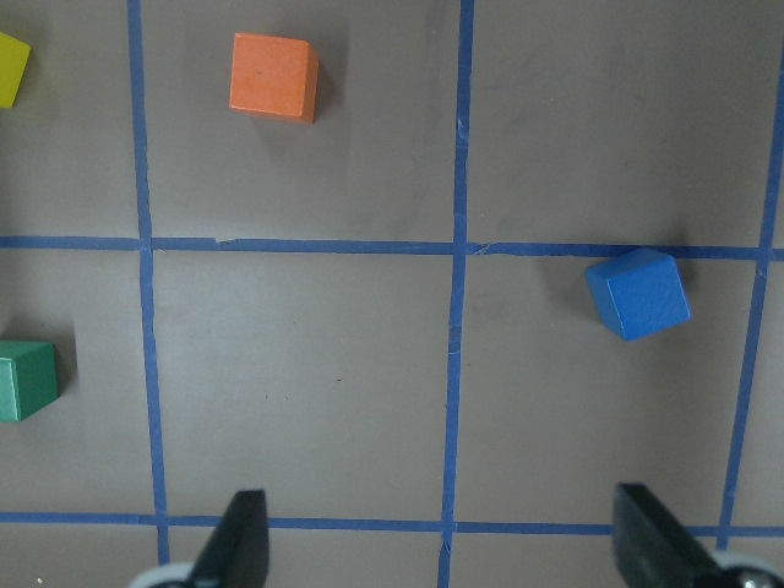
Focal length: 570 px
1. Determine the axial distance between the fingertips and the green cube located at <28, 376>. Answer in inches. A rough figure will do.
Around 10 inches
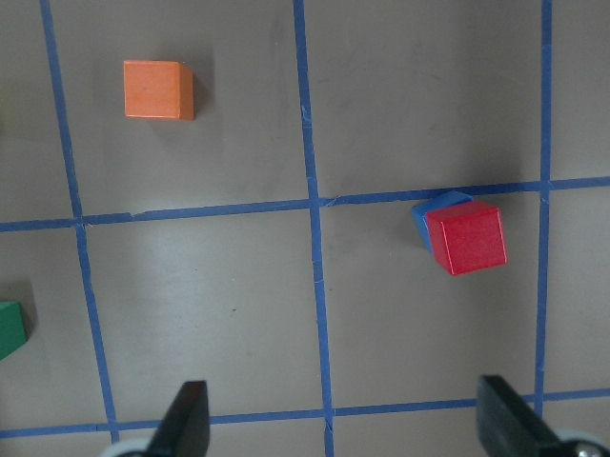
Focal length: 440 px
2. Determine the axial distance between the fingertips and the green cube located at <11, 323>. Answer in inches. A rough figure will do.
Around 12 inches
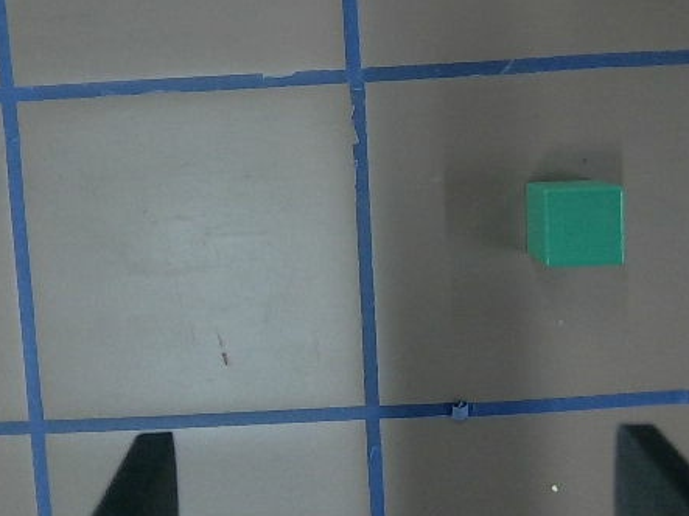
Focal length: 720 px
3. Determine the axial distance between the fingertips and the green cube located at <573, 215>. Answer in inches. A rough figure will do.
Around 11 inches
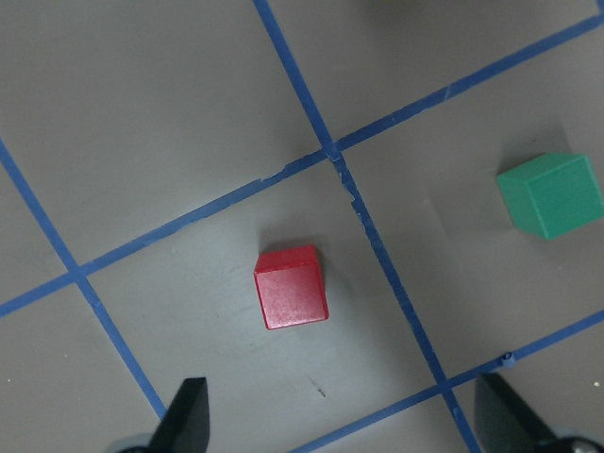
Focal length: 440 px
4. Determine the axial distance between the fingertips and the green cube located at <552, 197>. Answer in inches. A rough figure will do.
Around 7 inches
